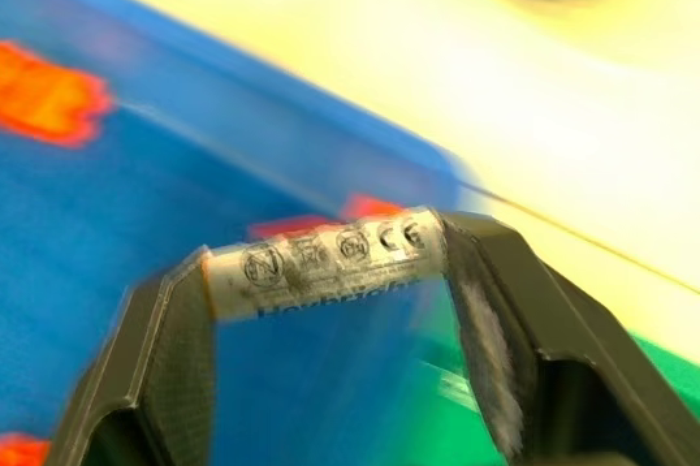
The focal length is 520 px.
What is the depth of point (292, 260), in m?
0.099
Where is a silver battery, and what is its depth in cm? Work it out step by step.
Position in the image: (316, 266)
Edge pixels: (318, 227), (332, 299)
Size in the image = √((332 − 318)² + (299 − 227)²) = 73 px
True size ≈ 1.4 cm
Depth = focal length × true size / size in the image = 520 × 1.4 / 73 = 10.0 cm
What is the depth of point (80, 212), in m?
0.205
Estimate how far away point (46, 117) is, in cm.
21.2
